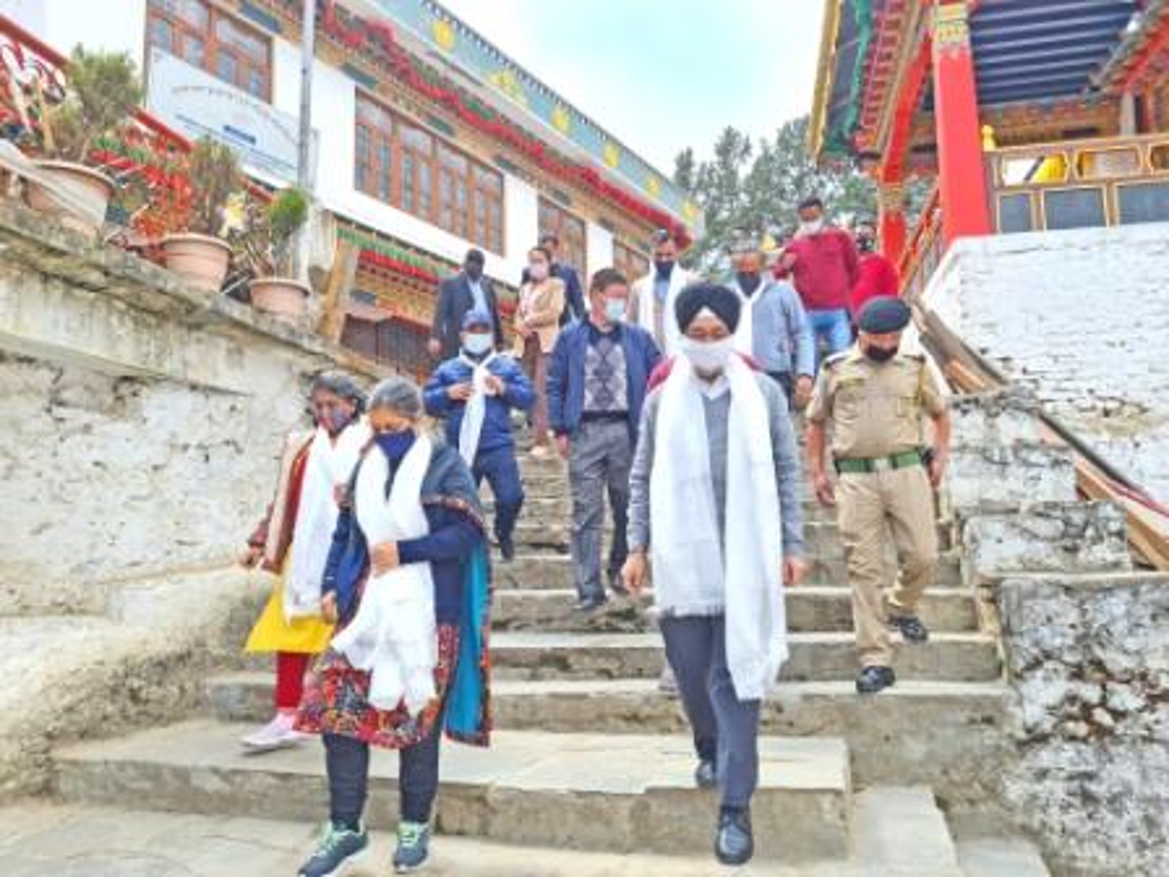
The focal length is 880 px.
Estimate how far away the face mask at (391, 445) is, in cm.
271.0
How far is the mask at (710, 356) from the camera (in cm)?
270.0
